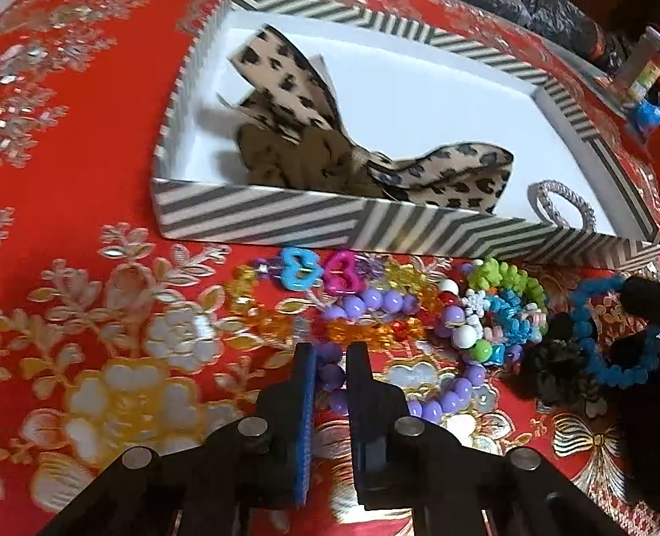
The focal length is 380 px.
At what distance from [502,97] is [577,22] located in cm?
76.3

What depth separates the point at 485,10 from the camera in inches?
23.42

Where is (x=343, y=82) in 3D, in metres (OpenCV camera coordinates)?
(0.009, -0.133, 0.245)

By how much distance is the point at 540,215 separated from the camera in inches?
8.72

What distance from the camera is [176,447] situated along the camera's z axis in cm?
11.0

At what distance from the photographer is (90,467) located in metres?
0.097

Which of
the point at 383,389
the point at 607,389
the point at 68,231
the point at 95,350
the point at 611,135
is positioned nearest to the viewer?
the point at 383,389

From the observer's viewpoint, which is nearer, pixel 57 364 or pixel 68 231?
pixel 57 364

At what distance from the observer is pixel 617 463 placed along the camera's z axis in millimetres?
140

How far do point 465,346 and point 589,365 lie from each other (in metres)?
0.074

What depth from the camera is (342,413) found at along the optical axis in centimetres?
13.0

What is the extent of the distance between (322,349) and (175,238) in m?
0.076

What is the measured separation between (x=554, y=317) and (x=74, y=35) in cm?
42.6

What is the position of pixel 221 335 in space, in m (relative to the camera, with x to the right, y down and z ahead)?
(-0.041, 0.026, 0.137)

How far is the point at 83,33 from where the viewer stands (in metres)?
0.233

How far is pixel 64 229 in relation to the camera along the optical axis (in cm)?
14.1

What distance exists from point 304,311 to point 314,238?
0.099 feet

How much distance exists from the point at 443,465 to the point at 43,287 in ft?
0.519

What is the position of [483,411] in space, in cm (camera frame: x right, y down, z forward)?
(6.6, 6.2, 14.3)

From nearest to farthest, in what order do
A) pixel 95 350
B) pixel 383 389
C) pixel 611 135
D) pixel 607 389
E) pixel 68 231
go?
pixel 383 389 → pixel 95 350 → pixel 68 231 → pixel 607 389 → pixel 611 135

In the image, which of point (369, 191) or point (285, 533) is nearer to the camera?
point (285, 533)

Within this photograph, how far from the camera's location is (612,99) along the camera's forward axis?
0.506 m
